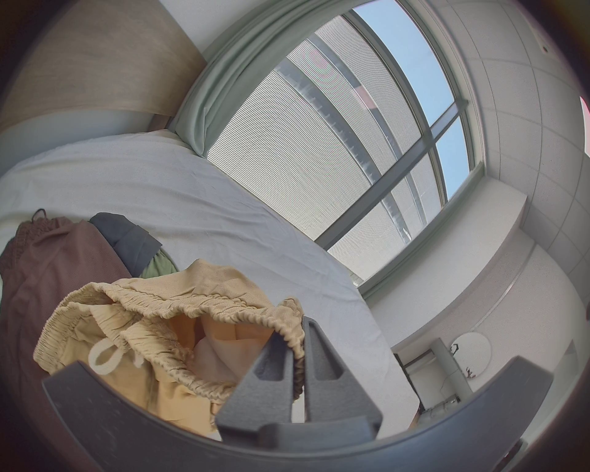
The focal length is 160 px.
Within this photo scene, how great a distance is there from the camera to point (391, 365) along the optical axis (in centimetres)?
69.3

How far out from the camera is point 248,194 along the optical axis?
1058 mm

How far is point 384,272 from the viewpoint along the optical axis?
1.828 metres

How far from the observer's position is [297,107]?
90.5 cm

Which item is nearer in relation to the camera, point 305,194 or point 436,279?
point 305,194

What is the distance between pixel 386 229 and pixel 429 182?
80.4 centimetres

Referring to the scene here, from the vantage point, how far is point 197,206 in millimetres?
502

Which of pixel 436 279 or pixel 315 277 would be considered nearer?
pixel 315 277

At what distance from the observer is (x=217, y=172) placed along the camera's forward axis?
34.86 inches

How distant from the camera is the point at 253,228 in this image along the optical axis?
0.742m

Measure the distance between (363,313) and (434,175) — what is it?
5.830 ft

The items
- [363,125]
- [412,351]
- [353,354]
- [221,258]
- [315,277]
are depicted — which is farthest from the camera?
[412,351]

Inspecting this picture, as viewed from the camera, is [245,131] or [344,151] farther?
[344,151]

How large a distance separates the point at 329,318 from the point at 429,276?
68.90 inches

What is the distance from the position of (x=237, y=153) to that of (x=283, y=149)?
0.322 m

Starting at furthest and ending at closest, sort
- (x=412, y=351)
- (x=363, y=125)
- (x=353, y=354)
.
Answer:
(x=412, y=351) > (x=363, y=125) > (x=353, y=354)

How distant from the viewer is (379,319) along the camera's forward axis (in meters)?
1.736

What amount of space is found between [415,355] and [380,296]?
3.535 feet

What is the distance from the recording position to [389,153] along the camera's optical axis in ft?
4.176

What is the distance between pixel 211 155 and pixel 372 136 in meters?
1.288

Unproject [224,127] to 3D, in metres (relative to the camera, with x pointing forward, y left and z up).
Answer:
(0.820, 0.433, 0.677)

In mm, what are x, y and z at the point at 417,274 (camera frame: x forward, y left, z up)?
(1657, -1545, -484)

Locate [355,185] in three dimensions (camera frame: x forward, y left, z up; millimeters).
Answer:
(1388, -567, 476)
